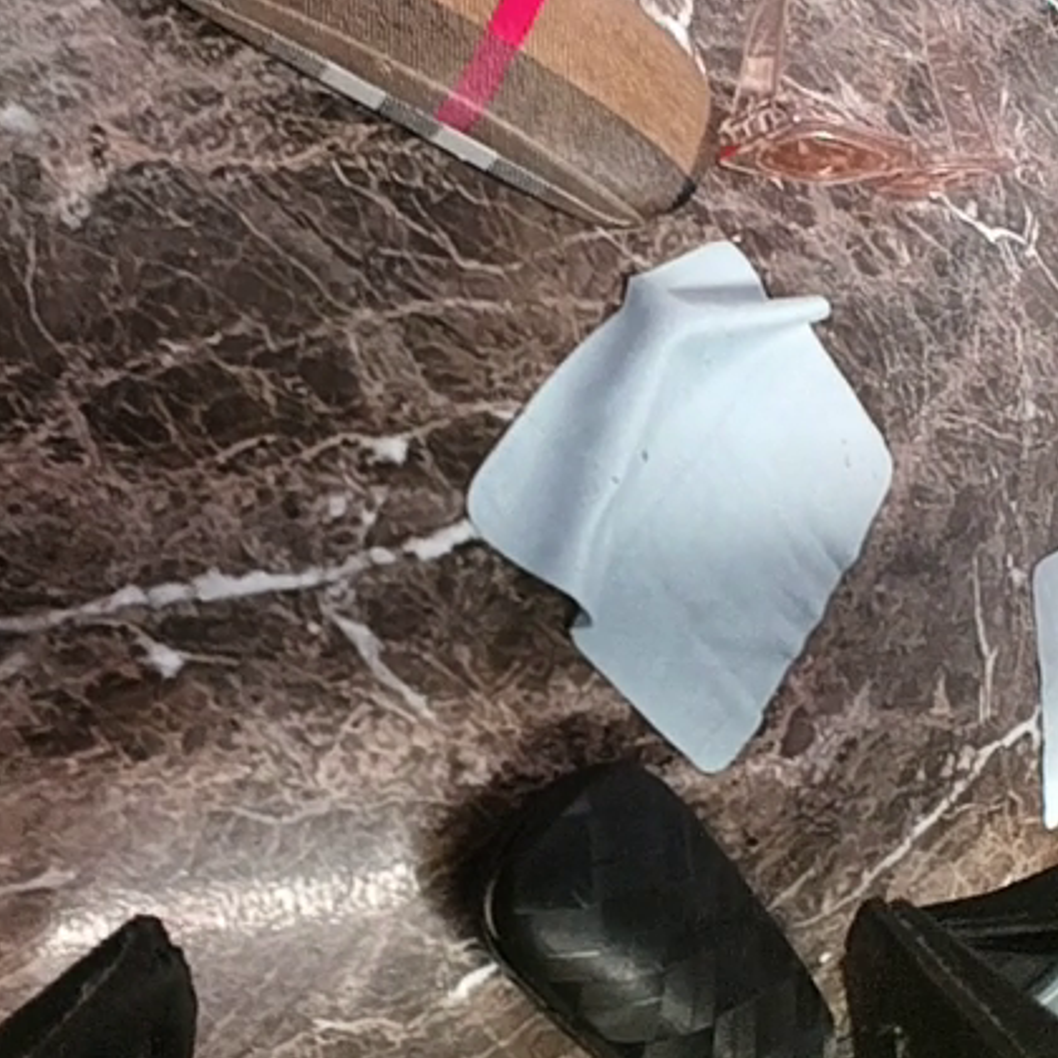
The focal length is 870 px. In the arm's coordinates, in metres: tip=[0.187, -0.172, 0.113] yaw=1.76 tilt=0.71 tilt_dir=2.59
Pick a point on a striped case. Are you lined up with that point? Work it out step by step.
Striped case: pixel (432, 11)
Spot straight below the gripper: (284, 786)
Gap right in the picture ≈ 0.022 m
Gap up in the picture ≈ 0.177 m
Picture right, in the arm's axes = (cos(yaw), sin(yaw)) = (cos(1.76), sin(1.76)) = (-0.188, 0.982)
Picture up, in the arm's axes = (-sin(yaw), cos(yaw)) = (-0.982, -0.188)
Move = gap right × picture right + gap up × picture up = 0.022 × (-0.188, 0.982) + 0.177 × (-0.982, -0.188) = (-0.178, -0.012) m
Target = tip + move = (0.187, -0.172) + (-0.178, -0.012) = (0.009, -0.184) m
Length of the move = √((-0.178)² + (-0.012)²) = 0.178 m
Lined up (within 0.02 m)? 0.178 ≥ 0.02, so no
